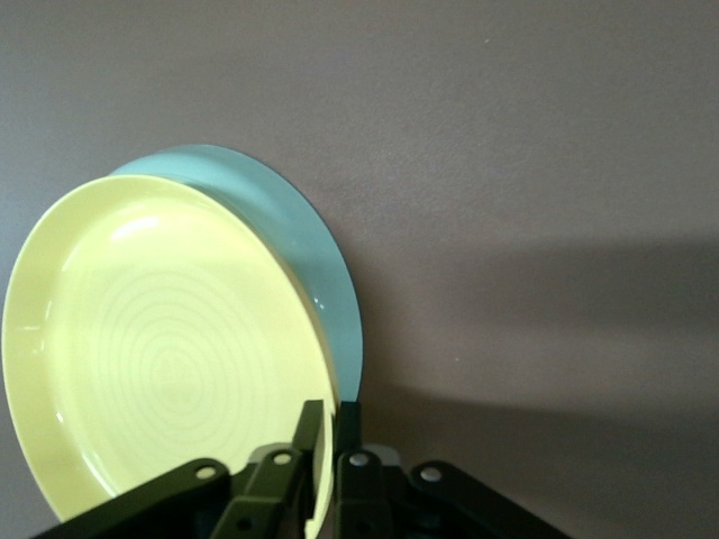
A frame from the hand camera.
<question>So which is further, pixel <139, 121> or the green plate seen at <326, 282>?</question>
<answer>pixel <139, 121></answer>
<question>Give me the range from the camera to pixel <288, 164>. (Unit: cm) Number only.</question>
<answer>19.0</answer>
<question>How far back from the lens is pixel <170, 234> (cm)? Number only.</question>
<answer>19.8</answer>
